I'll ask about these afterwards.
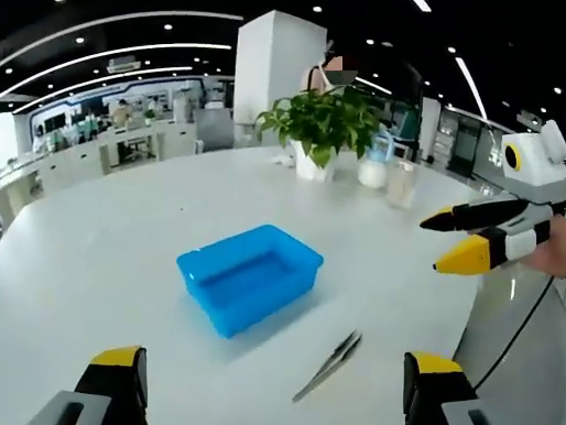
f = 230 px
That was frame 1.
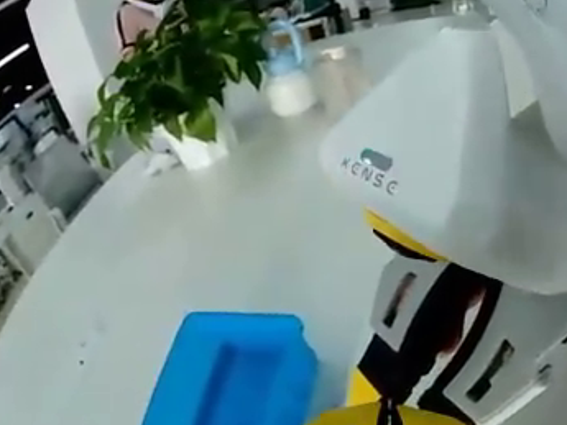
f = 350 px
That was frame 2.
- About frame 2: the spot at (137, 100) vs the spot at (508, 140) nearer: the spot at (508, 140)
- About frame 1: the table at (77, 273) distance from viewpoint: 29.4 cm
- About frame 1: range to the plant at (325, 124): 61.1 cm
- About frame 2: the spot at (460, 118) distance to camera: 5.7 cm
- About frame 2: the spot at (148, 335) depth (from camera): 39.4 cm
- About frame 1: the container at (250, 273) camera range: 34.8 cm
